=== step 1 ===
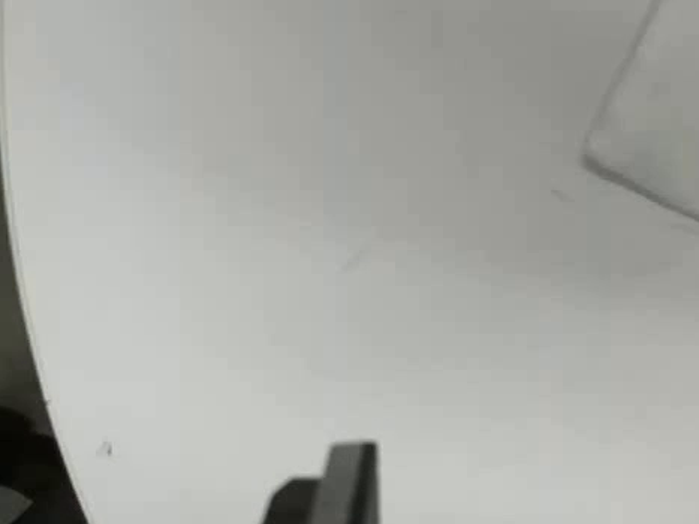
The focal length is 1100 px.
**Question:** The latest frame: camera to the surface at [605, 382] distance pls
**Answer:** Roughly 37.8 centimetres.

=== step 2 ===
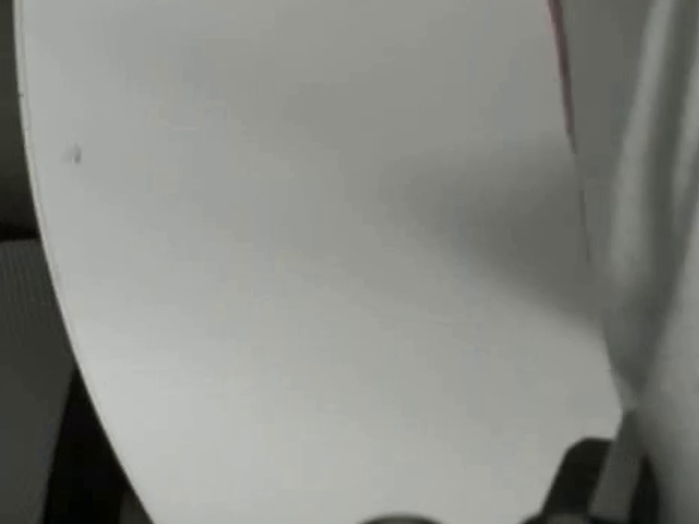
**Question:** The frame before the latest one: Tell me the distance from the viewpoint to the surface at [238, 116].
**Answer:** 36.6 centimetres or so.

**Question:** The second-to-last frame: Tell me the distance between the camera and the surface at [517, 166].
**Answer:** The depth is 36.1 centimetres.

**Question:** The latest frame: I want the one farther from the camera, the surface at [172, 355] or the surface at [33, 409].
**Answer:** The surface at [33, 409] lies farther out.

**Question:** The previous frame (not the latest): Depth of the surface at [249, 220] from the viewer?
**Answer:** The camera is 37.6 centimetres from the surface at [249, 220].

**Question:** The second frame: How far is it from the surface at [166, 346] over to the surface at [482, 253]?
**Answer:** It comes to 12.8 centimetres.

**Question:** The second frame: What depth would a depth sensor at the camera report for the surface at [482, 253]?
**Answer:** I'd estimate 42.9 centimetres.

